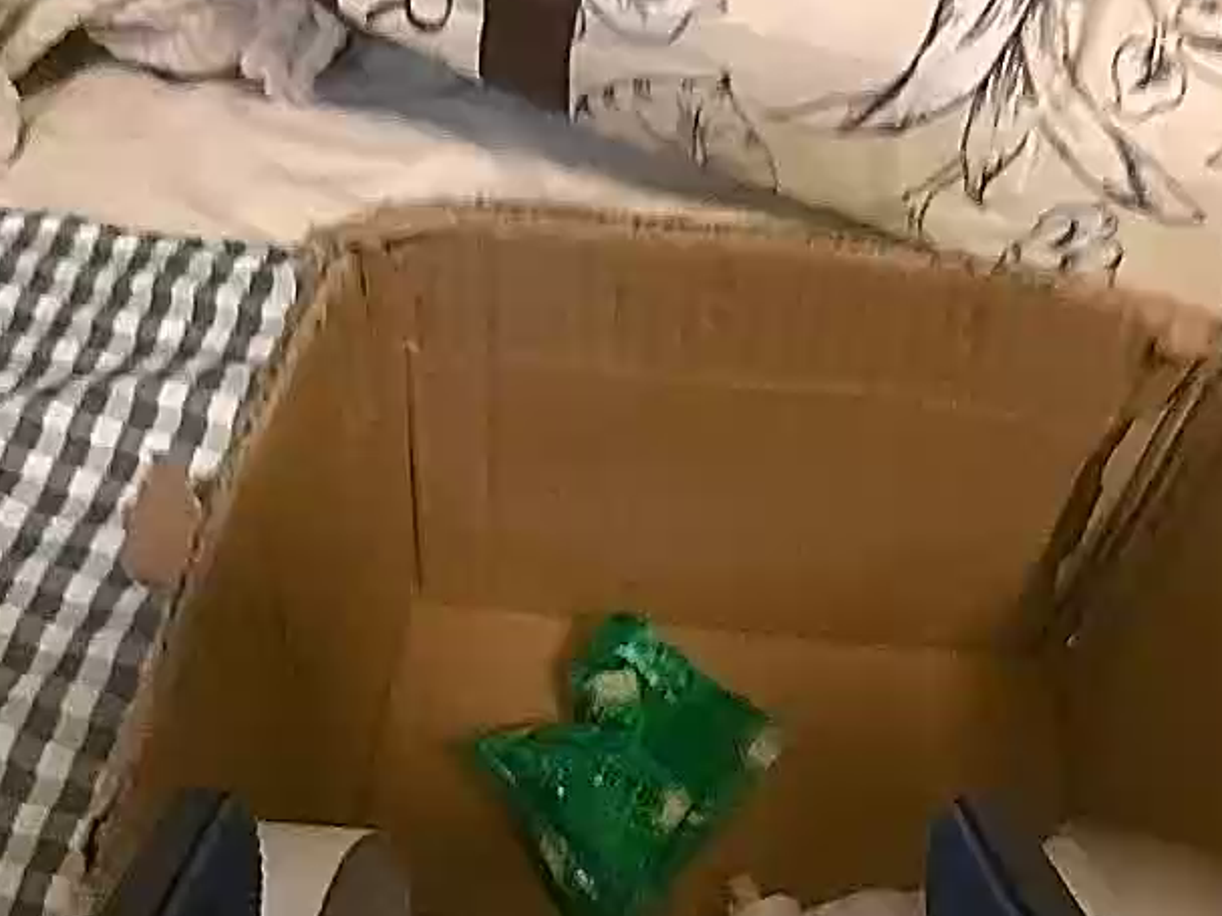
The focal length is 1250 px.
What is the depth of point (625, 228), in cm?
27.5
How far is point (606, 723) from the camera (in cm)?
32.8
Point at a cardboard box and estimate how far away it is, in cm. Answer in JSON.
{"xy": [800, 399], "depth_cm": 30.4}
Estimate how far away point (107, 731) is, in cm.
34.0
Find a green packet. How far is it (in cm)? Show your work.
Location: (629, 776)
Opposite edges: (534, 868), (694, 663)
Size in the image = sqrt((694 - 534)^2 + (868 - 663)^2) = 260 px
Actual size: about 7.1 cm
Distance = focal length * actual size / size in the image = 1250 * 7.1 / 260 = 34.1 cm
